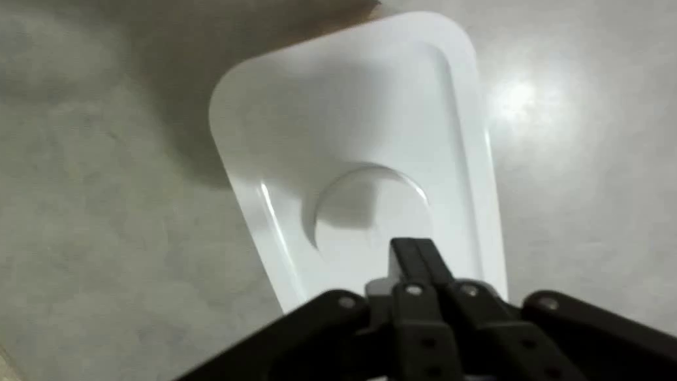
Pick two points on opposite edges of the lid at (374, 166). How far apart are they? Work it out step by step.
Actual size ≈ 10.2 cm
Endpoints: (232, 186), (490, 150)
Size in the image = √((490 - 232)² + (186 - 150)²) = 260 px
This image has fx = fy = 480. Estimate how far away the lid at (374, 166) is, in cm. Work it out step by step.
Depth = focal length · actual size / size in the image = 480 · 10.2 / 260 = 18.8 cm
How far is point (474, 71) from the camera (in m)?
0.172
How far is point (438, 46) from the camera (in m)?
0.168
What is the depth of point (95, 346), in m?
0.460
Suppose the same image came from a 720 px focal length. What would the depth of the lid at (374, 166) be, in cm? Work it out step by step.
Depth = focal length · actual size / size in the image = 720 · 10.2 / 260 = 28.2 cm
